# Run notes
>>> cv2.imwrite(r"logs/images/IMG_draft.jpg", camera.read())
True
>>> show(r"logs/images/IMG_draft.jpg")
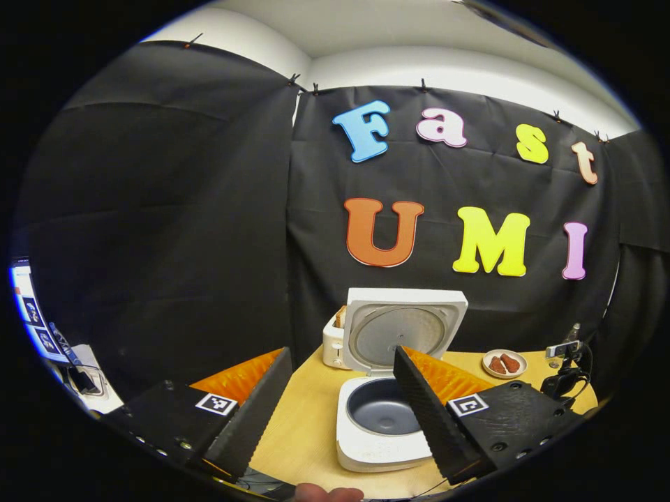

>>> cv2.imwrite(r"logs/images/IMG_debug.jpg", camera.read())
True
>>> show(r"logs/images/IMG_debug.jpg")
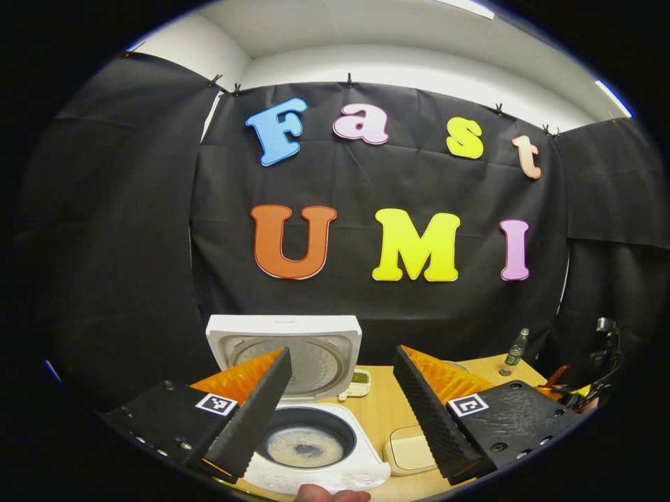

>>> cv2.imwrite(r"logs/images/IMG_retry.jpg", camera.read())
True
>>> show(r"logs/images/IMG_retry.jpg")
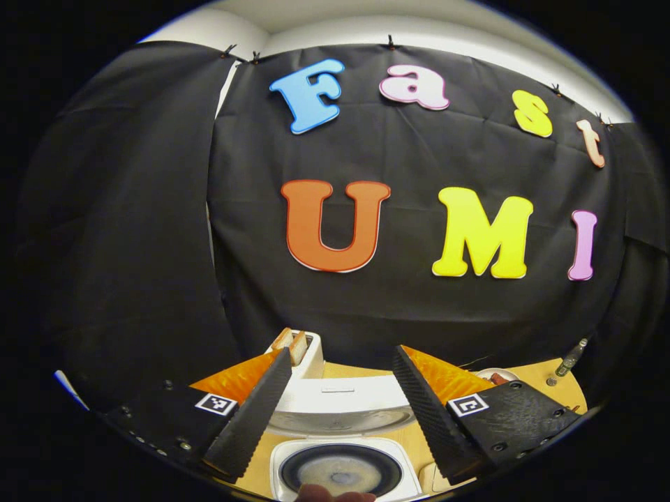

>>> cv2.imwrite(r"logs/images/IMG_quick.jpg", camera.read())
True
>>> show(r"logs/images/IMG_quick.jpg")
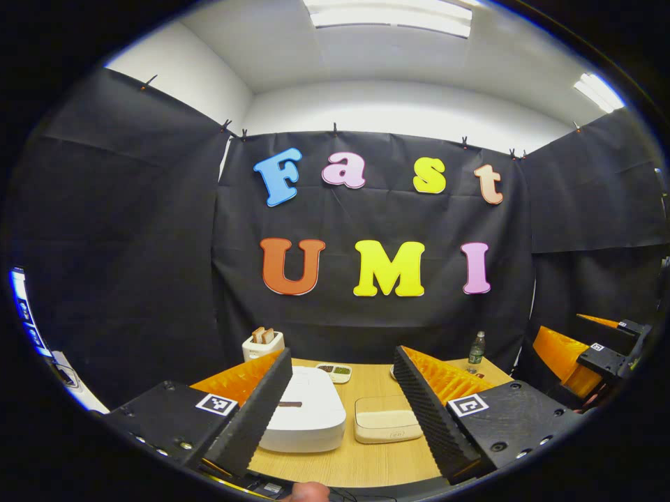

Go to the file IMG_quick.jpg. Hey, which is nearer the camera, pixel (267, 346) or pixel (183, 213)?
pixel (267, 346)
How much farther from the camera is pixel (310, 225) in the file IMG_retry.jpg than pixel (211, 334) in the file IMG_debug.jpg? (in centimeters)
39.8 centimetres
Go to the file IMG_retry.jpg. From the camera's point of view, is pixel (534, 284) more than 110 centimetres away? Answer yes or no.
no
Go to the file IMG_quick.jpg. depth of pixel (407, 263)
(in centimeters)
101.4 centimetres
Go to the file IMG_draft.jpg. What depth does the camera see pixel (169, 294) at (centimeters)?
51.2 centimetres
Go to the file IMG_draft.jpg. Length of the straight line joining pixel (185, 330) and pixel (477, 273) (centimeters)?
108.8 centimetres
